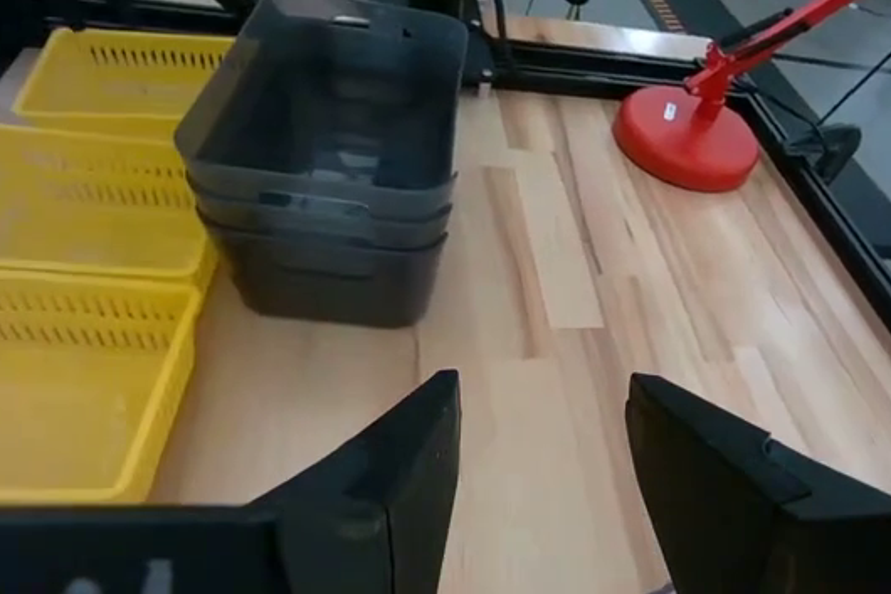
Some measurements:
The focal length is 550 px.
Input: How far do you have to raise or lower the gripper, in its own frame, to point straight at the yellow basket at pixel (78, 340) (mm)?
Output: Down: 77 millimetres.
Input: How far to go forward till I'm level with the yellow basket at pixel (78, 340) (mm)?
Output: 186 millimetres.
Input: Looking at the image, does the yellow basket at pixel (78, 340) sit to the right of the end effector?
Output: No.
